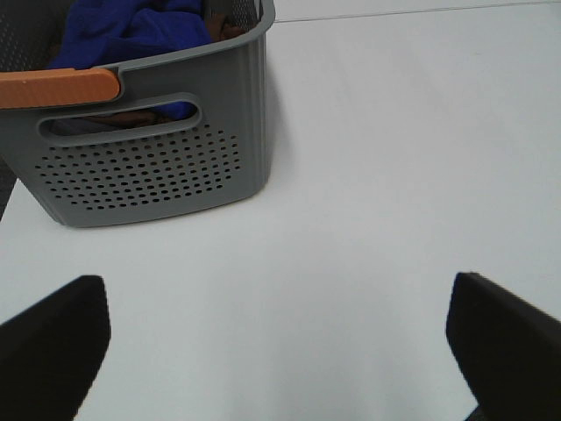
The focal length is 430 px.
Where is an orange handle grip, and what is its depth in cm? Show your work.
Location: (57, 88)
Edges: (59, 70), (60, 105)
Apparent size = sqrt((60 - 59)^2 + (105 - 70)^2) = 35 px
Physical size: about 2.4 cm
Distance = focal length * physical size / apparent size = 430 * 2.4 / 35 = 29.5 cm
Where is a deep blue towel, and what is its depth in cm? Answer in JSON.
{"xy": [131, 32], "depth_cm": 52.4}
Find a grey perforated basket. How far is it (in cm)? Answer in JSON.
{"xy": [149, 167], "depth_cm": 38.0}
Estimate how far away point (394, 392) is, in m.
0.34
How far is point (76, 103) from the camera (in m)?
0.30
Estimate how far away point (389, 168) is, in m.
0.48
